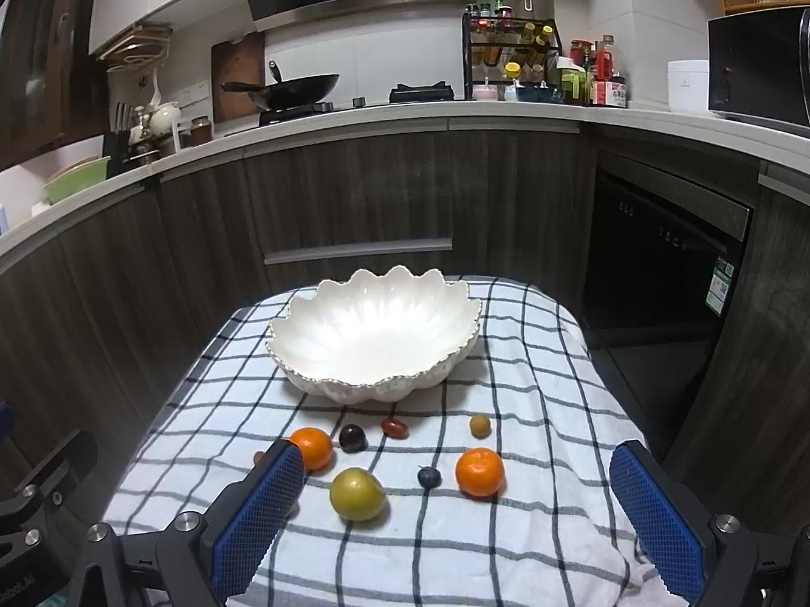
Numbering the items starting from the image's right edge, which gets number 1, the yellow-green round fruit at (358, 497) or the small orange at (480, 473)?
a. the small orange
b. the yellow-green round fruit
a
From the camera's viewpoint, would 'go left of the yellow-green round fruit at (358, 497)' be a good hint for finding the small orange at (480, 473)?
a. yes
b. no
b
